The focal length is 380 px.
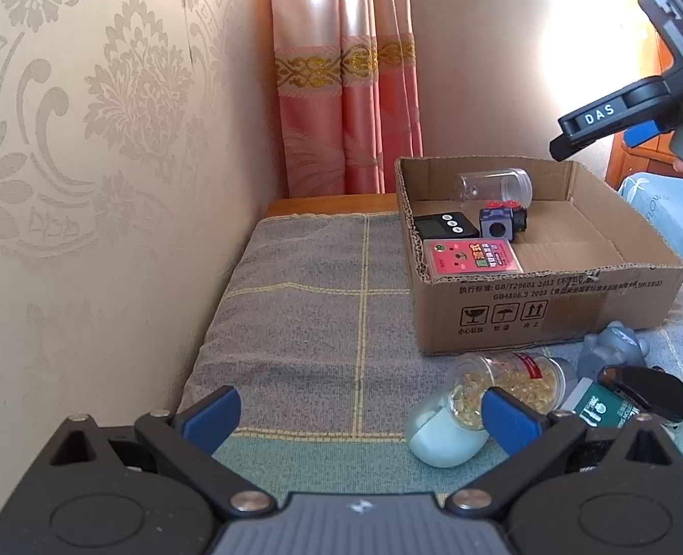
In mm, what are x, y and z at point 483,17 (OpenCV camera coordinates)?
(389, -756, 832)

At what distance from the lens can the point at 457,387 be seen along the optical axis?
0.674 ft

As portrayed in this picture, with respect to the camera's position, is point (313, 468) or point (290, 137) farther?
point (290, 137)

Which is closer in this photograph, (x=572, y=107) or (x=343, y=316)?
(x=343, y=316)

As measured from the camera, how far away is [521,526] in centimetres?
4.6

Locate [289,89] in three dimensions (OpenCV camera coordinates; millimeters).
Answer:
(-80, -283, 513)

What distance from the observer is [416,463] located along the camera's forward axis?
21.8 cm

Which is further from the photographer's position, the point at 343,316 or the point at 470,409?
the point at 343,316

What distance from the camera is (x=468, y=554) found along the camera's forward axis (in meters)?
0.042

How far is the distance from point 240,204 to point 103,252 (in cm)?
25.4

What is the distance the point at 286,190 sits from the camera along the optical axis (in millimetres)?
636

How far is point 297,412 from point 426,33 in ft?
3.412

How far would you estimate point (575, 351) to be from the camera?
0.268 metres

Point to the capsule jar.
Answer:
(508, 383)

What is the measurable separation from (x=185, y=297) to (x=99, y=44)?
226 mm

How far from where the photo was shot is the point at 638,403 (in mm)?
180

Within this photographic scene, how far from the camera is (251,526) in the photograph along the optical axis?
50mm

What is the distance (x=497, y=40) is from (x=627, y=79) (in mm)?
405
